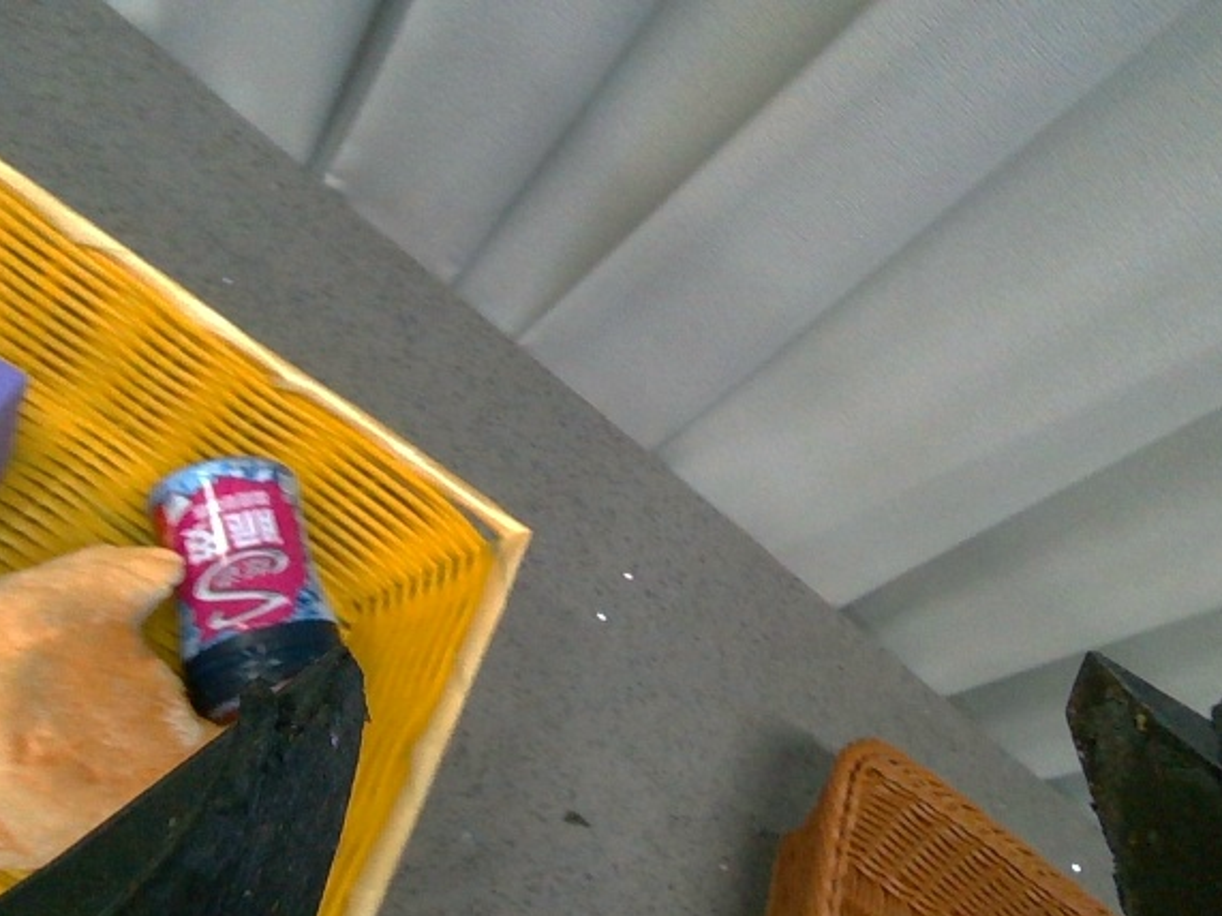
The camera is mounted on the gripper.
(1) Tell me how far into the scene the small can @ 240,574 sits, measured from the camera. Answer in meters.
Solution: The small can @ 240,574 sits about 0.26 m away.
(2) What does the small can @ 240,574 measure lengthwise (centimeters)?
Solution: It's 7 cm long.
